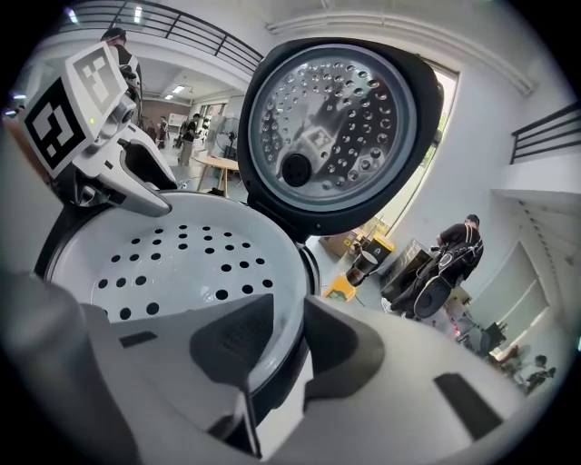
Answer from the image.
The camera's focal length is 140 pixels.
### whats closer to the camera the spot at column 329, row 242 or the spot @ column 172, row 258
The spot @ column 172, row 258 is closest.

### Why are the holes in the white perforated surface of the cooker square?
The holes in the white perforated surface are round, not square.

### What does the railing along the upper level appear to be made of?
The railing appears to be made of dark-painted metal.

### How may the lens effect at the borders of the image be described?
Fisheye distortion with dark corners

